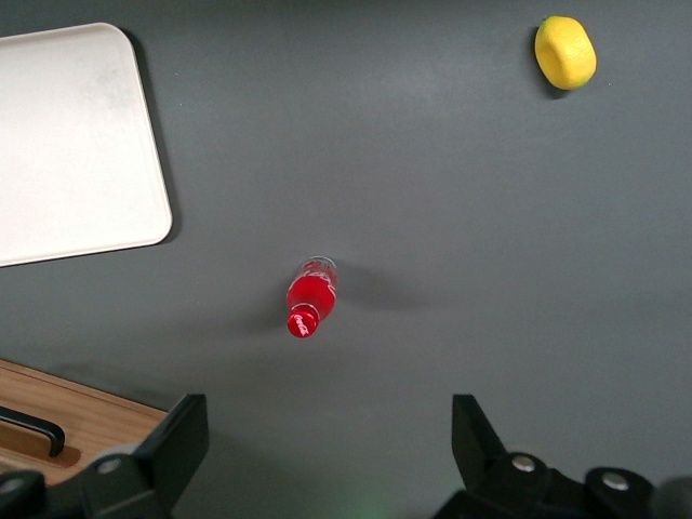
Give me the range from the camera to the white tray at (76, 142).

20.9 inches

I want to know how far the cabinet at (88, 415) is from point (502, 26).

28.8 inches

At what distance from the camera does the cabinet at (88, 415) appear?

21.7 inches

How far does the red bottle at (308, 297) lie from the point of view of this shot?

16.6 inches

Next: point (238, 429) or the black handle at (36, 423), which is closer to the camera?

the black handle at (36, 423)

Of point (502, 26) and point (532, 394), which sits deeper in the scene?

point (532, 394)

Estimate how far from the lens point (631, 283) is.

22.4 inches

